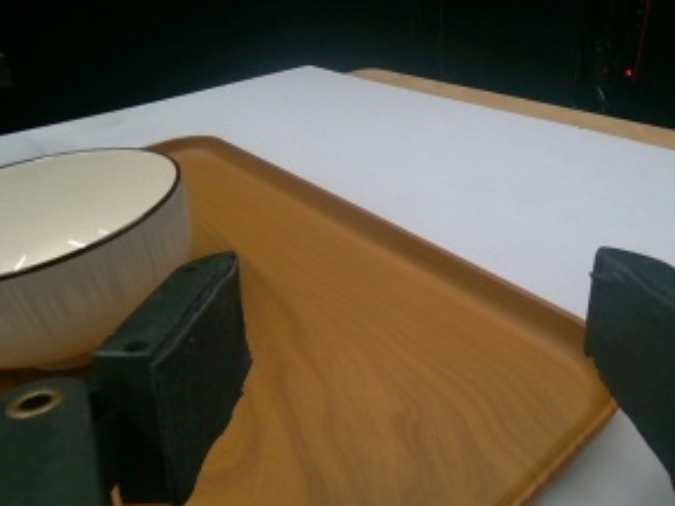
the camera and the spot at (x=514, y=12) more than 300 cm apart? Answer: No.
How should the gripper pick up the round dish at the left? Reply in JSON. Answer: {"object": "bowl", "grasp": "pinch the rim with one finger inside and one outside", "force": "gentle", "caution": "keep it level and lift slowly, as it may be breakable"}
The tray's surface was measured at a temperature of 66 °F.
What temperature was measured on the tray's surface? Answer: The tray's surface was measured at 66 °F.
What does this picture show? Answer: A dark two-fingered gripper is held over a brown wood-grain tray on a white surface, with a cream-coloured bowl at the left.
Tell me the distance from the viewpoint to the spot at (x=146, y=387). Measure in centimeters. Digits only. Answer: 6.6
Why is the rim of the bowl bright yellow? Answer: The rim of the bowl isn't bright yellow; it is dark.
